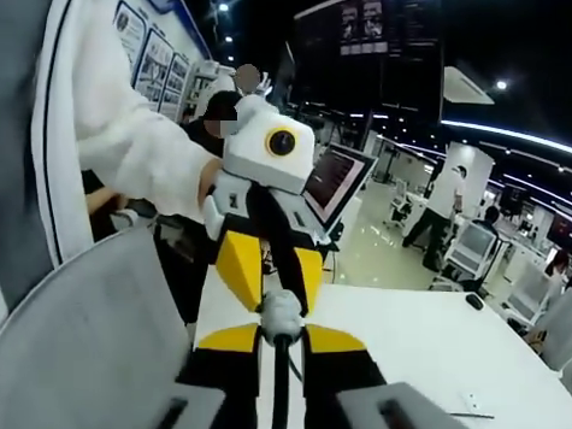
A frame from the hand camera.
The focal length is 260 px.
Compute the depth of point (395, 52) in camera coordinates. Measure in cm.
About 44.4 cm.

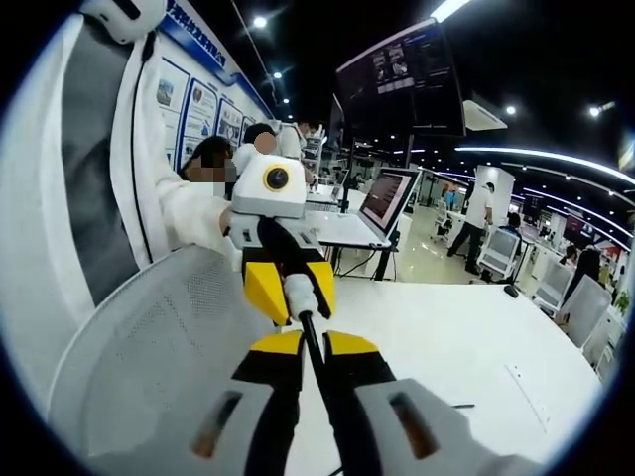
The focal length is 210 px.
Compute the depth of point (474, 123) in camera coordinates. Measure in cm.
About 228.1 cm.

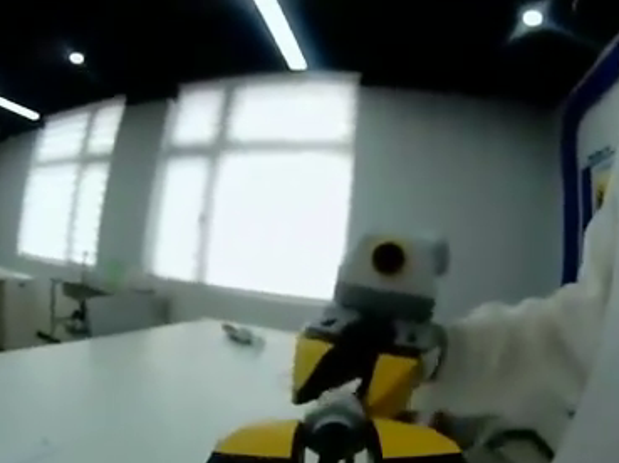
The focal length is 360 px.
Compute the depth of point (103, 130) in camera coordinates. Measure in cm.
About 311.7 cm.

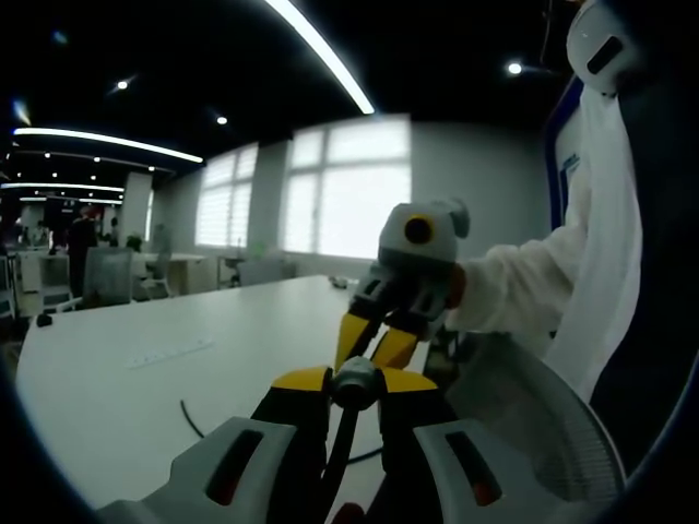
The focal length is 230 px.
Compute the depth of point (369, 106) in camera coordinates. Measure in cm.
About 206.0 cm.

